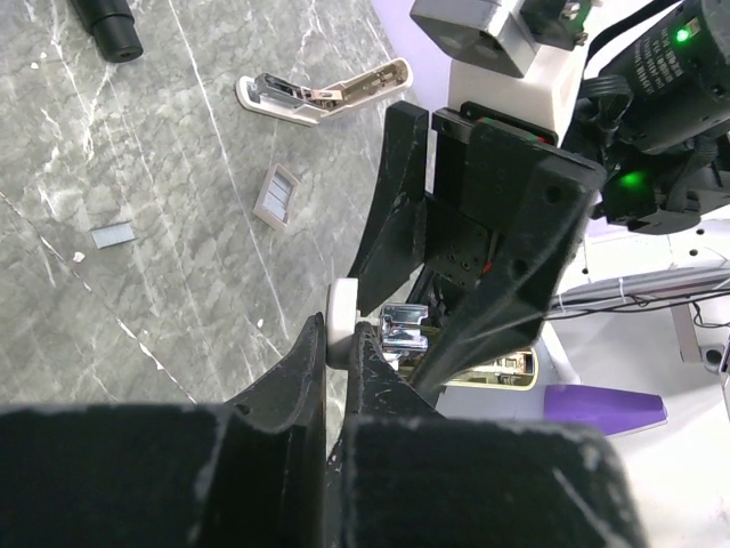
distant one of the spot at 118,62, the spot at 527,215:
the spot at 118,62
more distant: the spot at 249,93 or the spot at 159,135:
the spot at 249,93
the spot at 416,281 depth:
59.0 centimeters
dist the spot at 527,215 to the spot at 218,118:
29.9 centimeters
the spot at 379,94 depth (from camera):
44.4 centimeters
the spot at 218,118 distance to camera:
38.0 centimeters
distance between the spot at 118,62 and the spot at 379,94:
23.2 centimeters
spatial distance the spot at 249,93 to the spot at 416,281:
30.8 centimeters
